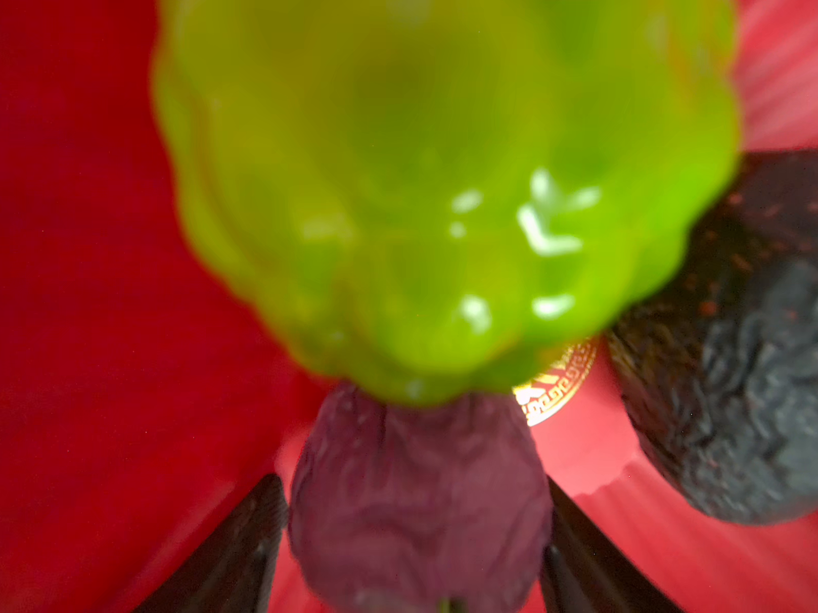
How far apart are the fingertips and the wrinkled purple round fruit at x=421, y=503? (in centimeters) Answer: Looks like 3.1 cm.
